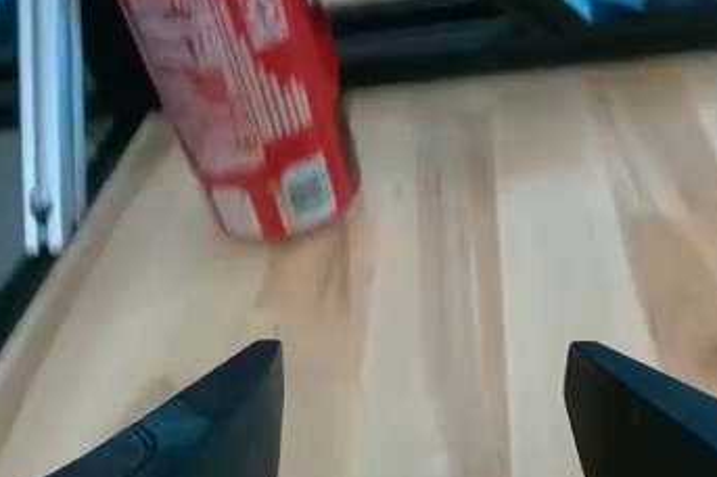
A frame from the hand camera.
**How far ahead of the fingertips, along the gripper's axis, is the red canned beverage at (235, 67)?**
approximately 12.9 cm

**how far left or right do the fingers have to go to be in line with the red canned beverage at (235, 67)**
left 5.6 cm

